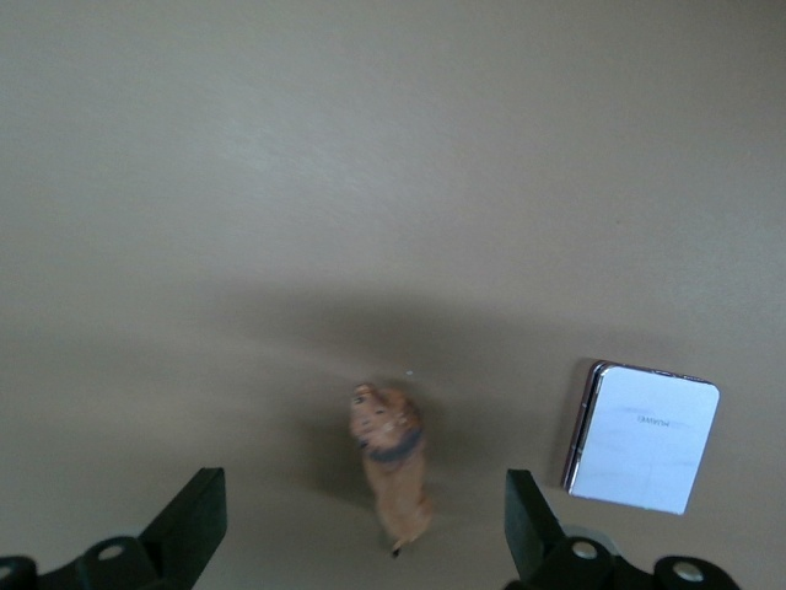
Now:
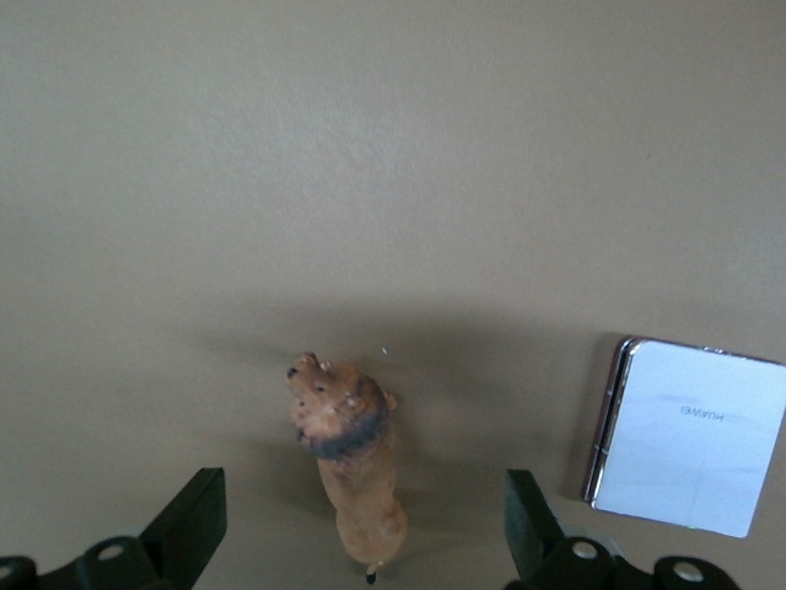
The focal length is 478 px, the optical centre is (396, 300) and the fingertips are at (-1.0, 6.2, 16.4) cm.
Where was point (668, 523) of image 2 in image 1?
[626, 504]
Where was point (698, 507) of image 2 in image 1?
[648, 491]
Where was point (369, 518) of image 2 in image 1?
[406, 505]
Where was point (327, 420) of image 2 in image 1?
[387, 435]
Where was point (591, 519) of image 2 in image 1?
[573, 509]
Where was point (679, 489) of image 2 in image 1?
[635, 479]
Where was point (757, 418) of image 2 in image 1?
[693, 424]
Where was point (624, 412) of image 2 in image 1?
[595, 420]
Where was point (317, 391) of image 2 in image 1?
[377, 413]
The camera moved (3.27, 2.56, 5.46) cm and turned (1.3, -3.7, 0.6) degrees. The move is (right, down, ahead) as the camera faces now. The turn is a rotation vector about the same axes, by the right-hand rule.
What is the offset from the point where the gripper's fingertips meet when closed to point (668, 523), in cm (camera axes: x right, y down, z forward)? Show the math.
Same point in image 1: (626, 504)
Lens distortion: small
Without the rotation = (626, 504) rotated by (-1.3, 3.7, -0.6) degrees = (670, 522)
Parallax in x = 670 − 668 = 2 px, too small to triangulate
Estimated depth ≈ 22.8 cm
Right of the camera ≈ 13.1 cm
Down from the camera ≈ 10.8 cm
From the fingertips = (right, down, depth) − fingertips = (13.1, 10.8, 22.8) − (-1.0, 6.2, 16.4) = (14.1, 4.6, 6.4) cm
Between the fingers? no
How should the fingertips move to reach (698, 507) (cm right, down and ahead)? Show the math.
Same point in image 1: (648, 491)
Lens distortion: small
Without the rotation = (648, 491) rotated by (-1.3, 3.7, -0.6) degrees = (694, 508)
Parallax in x = 694 − 698 = -4 px, too small to triangulate
Estimated depth ≈ 22.4 cm
Right of the camera ≈ 14.3 cm
Down from the camera ≈ 9.8 cm
From the fingertips = (right, down, depth) − fingertips = (14.3, 9.8, 22.4) − (-1.0, 6.2, 16.4) = (15.3, 3.6, 6.0) cm
Between the fingers? no
